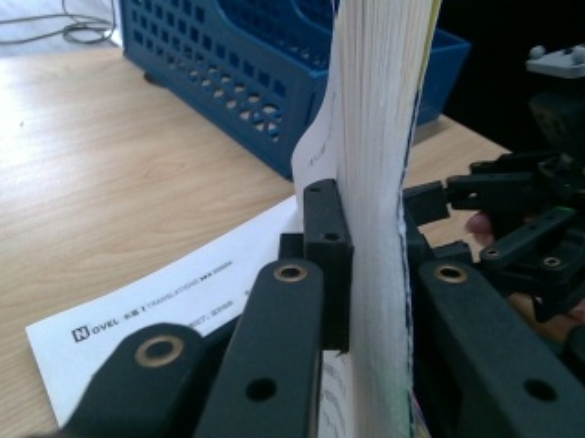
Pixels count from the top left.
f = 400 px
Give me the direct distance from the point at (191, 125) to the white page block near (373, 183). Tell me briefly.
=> Close to 30.1 centimetres.
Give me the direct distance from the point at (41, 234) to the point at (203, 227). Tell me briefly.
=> Close to 8.9 centimetres.
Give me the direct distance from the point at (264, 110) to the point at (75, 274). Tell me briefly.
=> Close to 17.1 centimetres.
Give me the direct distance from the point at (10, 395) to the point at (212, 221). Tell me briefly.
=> Close to 13.5 centimetres.
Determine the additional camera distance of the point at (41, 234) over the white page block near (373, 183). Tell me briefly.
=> Roughly 15.7 centimetres farther from the camera.
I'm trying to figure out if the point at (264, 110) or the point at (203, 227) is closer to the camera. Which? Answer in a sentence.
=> The point at (203, 227) is closest.
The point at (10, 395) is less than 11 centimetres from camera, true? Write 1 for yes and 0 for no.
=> 0
